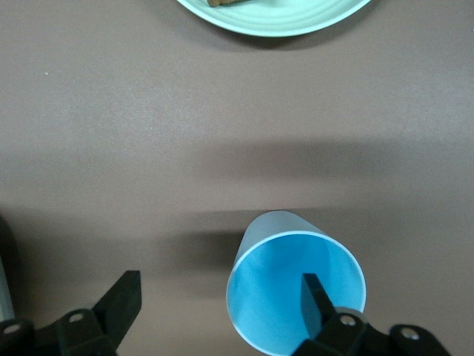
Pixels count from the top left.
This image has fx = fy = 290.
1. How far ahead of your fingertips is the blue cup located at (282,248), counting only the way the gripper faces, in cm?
Still 7.4 cm.
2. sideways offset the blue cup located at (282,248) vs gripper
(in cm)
4.6 cm right to line up with the blue cup located at (282,248).
